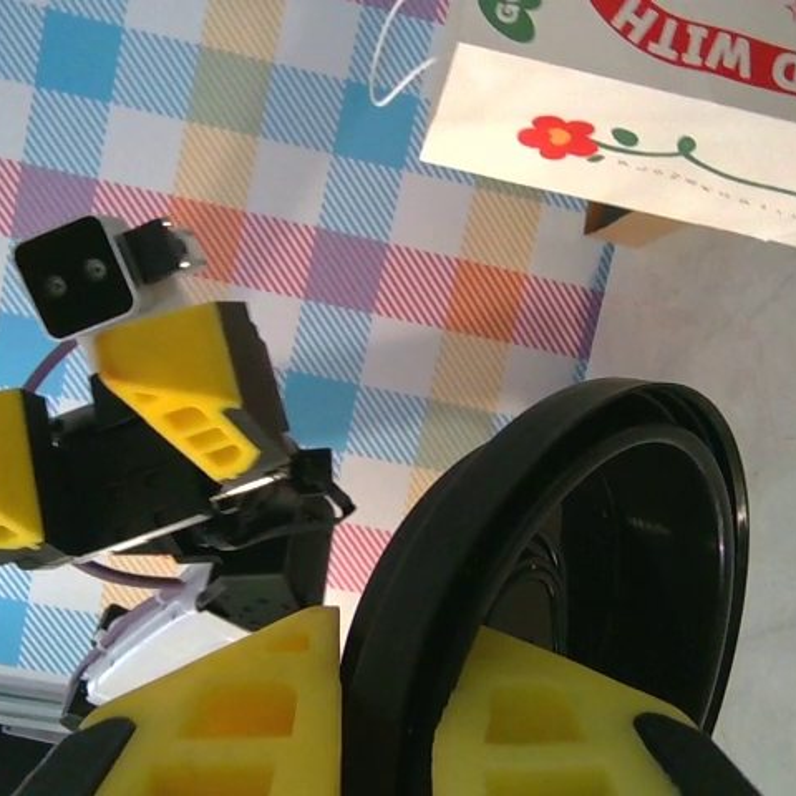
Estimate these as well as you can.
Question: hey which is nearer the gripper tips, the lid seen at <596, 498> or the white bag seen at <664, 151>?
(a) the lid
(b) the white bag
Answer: (a)

